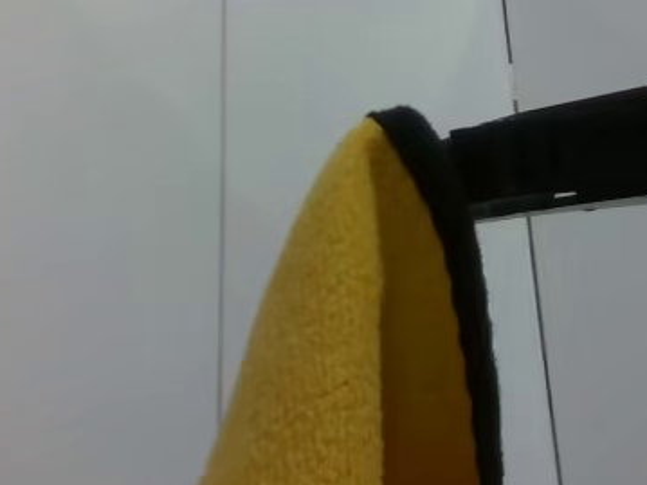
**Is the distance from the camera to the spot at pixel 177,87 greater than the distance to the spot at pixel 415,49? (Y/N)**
N

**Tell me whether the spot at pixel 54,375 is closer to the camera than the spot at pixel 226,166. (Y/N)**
Y

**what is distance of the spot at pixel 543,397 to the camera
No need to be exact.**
Close to 913 millimeters.

